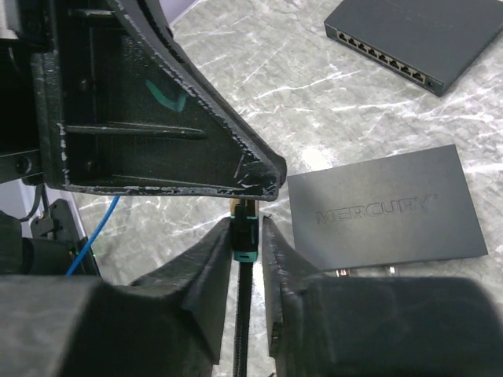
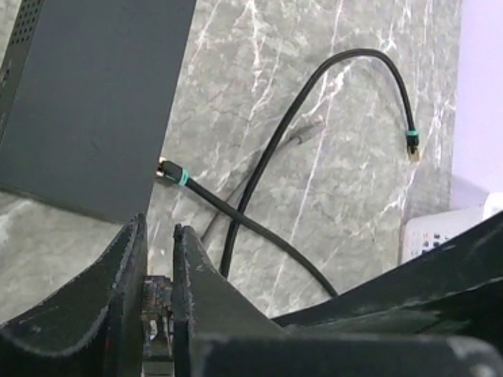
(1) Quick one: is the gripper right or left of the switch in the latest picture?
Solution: Right
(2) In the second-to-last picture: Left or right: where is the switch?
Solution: Right
